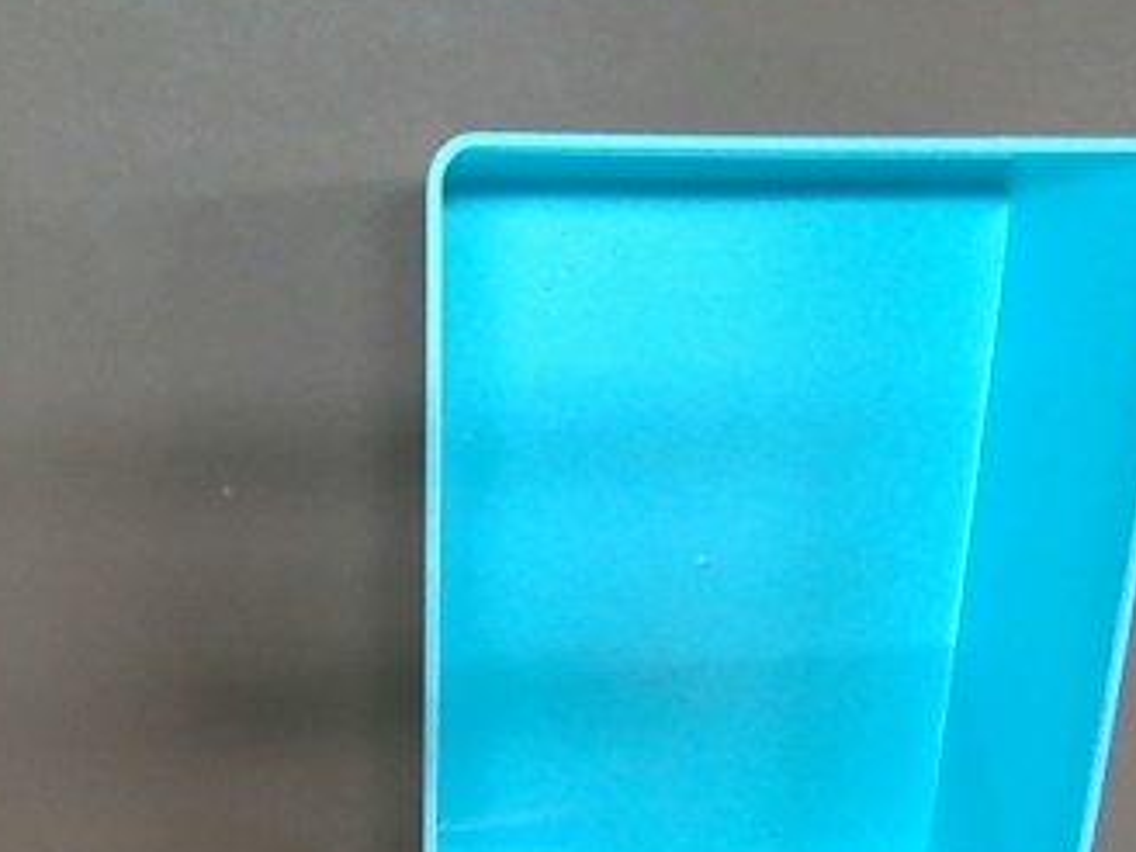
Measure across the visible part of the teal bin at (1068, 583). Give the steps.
Physical span ≈ 25.4 cm
Edge pixels: (427, 596), (1134, 602)
Span in pixels = √((1134 - 427)² + (602 - 596)²) = 707 px
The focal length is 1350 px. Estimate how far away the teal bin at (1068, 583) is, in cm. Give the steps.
Depth = focal length · physical span / span in pixels = 1350 · 25.4 / 707 = 48.5 cm
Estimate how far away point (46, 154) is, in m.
0.483
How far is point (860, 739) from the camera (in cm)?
57.2
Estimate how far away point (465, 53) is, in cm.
48.2
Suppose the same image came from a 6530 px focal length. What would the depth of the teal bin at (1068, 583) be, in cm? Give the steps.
Depth = focal length · physical span / span in pixels = 6530 · 25.4 / 707 = 234.6 cm
